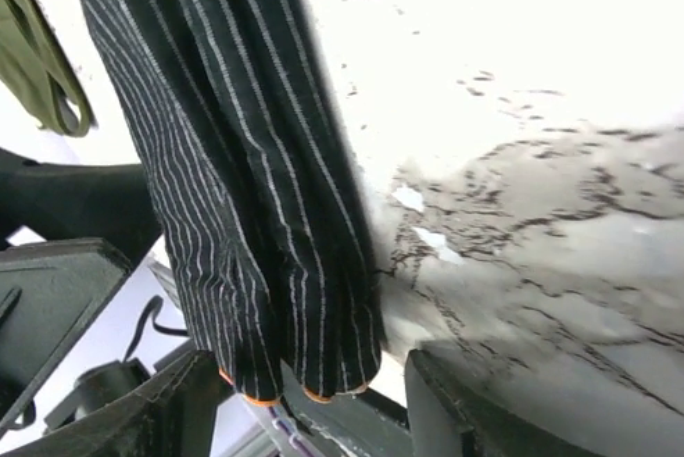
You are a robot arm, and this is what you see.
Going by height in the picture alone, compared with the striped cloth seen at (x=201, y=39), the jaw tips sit lower.
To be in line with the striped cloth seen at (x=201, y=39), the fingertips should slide 1.9 centimeters left.
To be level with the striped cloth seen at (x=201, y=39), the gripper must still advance 2.0 centimeters.
